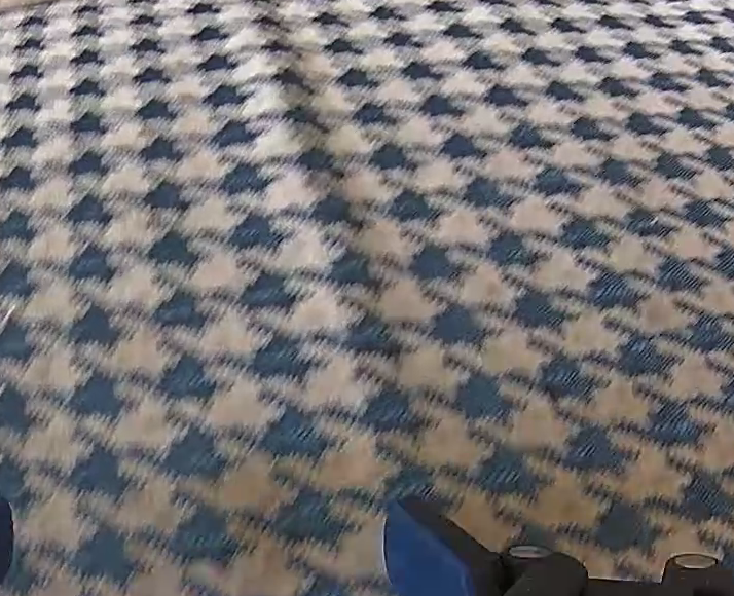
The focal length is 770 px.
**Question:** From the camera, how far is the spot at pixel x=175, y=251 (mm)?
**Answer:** 224mm

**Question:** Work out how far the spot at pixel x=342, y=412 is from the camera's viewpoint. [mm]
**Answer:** 193mm

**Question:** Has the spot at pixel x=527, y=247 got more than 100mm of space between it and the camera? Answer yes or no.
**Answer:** yes

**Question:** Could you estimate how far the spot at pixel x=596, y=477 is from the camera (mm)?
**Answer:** 184mm

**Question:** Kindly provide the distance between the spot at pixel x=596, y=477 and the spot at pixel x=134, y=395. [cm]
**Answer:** 12.1cm

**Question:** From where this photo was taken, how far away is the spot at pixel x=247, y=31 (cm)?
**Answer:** 29.2cm

